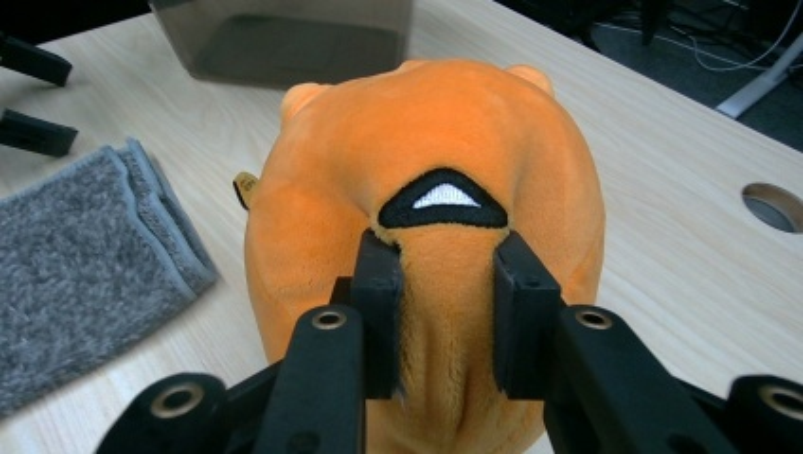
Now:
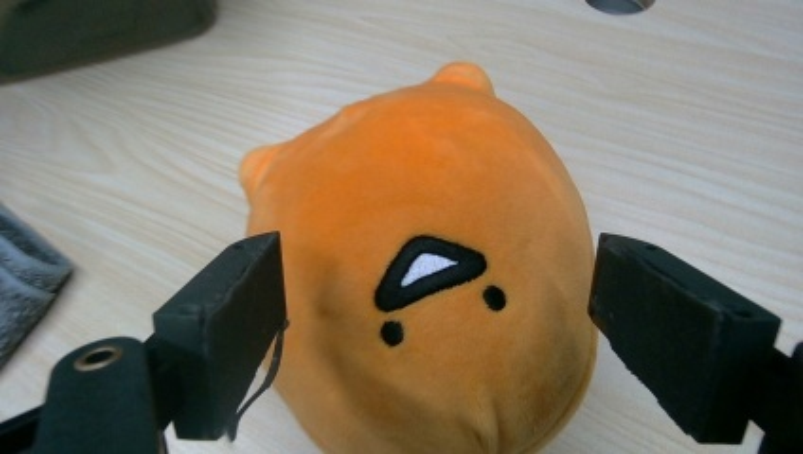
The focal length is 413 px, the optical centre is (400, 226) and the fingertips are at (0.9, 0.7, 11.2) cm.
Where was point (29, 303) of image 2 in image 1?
[178, 299]
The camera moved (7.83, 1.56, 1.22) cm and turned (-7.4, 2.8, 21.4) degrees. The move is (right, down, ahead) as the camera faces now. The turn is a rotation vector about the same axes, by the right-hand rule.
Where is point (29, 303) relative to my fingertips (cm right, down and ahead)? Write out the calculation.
Same point in image 1: (178, 299)
Lens distortion: small
Without the rotation = (178, 299) rotated by (7.4, -2.8, -21.4) degrees = (191, 326)
Shift in x = 191 − 29 = 162 px
Pixels from centre = 191 − 400 = -209 px
Depth = (focal length × move right − pixels from centre × move ahead) / shift = (413 × 7.83 − (-209) × 1.22) / 162 = (3233.79 − (-254.98)) / 162 = 3488.77 / 162 = 21.5 cm
Right of the camera ≈ -19.5 cm
Down from the camera ≈ 4.1 cm
Offset = (right, down, depth) − fingertips = (-19.5, 4.1, 21.5) − (0.9, 0.7, 11.2) = (-20.4, 3.4, 10.3) cm
Between the fingers? no
